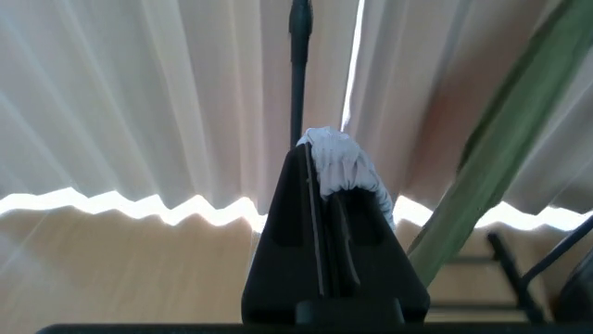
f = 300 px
Question: Now find how far the surface at column 170, row 175 is from the surface at column 105, row 123. Answer in millimetres.
Answer: 253 millimeters.

Question: Of the surface at column 490, row 291 and the surface at column 120, row 211, which lies nearer to the camera?
Answer: The surface at column 490, row 291.

Question: Give me the depth of the surface at column 39, row 129. Answer in millimetres.
Answer: 907 millimeters.

Question: Find the distance between the surface at column 105, row 123 and the camera. Answer in millimetres.
Answer: 887 millimeters.

Question: What's the as-the-crow-flies distance from the surface at column 221, row 296 to the surface at column 120, row 211? Answer in millimetres.
Answer: 537 millimeters.

Question: What's the range from the camera to the surface at column 170, row 175? Answer in millimetres.
Answer: 1027 millimeters.

Question: If I'm looking through this camera, how far away is the surface at column 221, row 296? Answer in millimetres.
Answer: 947 millimeters.

